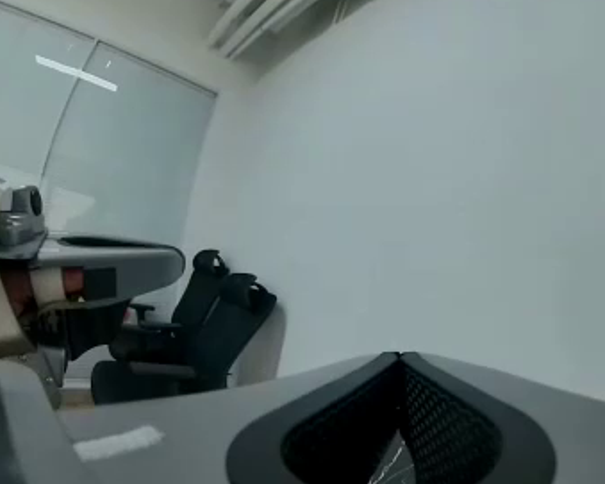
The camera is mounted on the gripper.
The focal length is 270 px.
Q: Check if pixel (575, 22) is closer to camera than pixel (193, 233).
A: Yep.
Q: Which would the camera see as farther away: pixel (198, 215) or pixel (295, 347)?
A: pixel (198, 215)
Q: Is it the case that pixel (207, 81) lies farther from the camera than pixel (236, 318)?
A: Yep.
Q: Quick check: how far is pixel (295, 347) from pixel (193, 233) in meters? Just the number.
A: 1.28
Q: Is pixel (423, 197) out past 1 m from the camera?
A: Nope.
